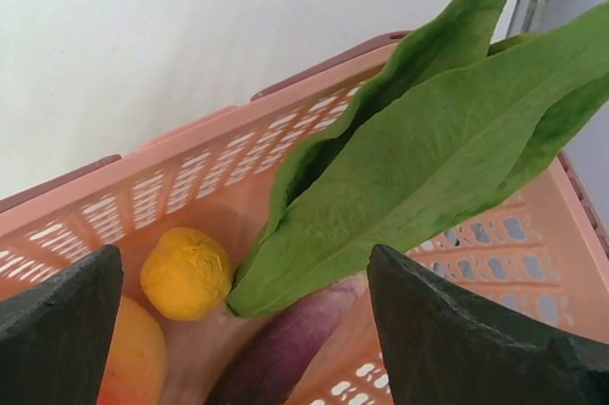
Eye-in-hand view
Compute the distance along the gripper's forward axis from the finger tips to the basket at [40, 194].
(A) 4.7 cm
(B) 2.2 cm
B

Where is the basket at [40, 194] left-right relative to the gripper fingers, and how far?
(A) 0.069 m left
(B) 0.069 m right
A

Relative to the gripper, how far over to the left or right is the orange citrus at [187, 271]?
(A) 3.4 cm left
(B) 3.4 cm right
A

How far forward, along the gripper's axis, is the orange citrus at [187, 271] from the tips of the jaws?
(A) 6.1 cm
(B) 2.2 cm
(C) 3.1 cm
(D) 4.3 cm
A

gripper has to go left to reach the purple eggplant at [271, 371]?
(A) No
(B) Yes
A

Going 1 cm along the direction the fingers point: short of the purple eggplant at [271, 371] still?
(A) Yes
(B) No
A

